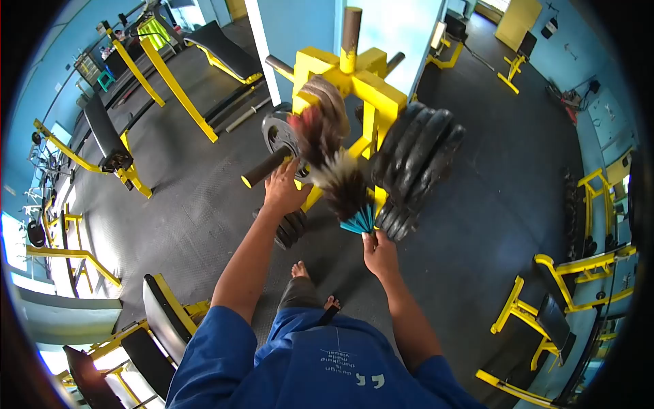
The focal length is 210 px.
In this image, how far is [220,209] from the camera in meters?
1.40

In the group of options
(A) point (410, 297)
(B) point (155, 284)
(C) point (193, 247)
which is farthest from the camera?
(C) point (193, 247)

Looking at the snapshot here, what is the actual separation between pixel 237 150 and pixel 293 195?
1399 mm

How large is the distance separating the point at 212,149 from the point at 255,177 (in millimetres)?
1390

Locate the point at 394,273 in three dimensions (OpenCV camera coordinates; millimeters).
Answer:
(149, 163, 422)

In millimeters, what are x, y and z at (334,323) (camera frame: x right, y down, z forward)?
(21, 284, 419)

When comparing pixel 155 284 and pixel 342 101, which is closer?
pixel 342 101

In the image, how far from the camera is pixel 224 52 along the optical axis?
1565 millimetres

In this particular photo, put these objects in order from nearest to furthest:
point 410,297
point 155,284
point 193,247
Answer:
point 410,297
point 155,284
point 193,247

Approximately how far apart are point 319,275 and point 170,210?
1.33 metres

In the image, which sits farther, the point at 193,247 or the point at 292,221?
the point at 193,247

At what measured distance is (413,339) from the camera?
0.35 m

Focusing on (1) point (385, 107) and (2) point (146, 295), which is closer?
(1) point (385, 107)

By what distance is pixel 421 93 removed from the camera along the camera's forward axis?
6.332 ft

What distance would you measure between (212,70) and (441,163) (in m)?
2.65

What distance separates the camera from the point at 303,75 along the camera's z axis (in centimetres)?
66.3

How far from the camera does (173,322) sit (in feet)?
1.93

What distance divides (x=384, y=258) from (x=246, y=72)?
191.4 centimetres

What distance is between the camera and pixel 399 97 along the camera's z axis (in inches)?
19.76

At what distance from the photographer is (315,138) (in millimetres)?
481

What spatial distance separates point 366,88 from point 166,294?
1.12 metres

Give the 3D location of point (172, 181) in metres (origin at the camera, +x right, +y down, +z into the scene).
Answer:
(-1.376, -0.154, 1.526)

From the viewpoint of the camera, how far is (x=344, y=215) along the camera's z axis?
0.47 m
